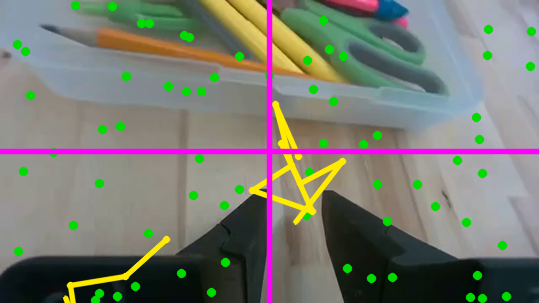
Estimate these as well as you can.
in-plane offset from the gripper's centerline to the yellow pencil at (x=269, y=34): Left by 1 cm, then up by 6 cm.
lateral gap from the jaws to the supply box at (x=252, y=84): Left by 2 cm.
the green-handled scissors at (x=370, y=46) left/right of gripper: Right.
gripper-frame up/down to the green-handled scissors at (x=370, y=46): Up by 6 cm.
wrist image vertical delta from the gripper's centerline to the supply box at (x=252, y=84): Up by 4 cm.
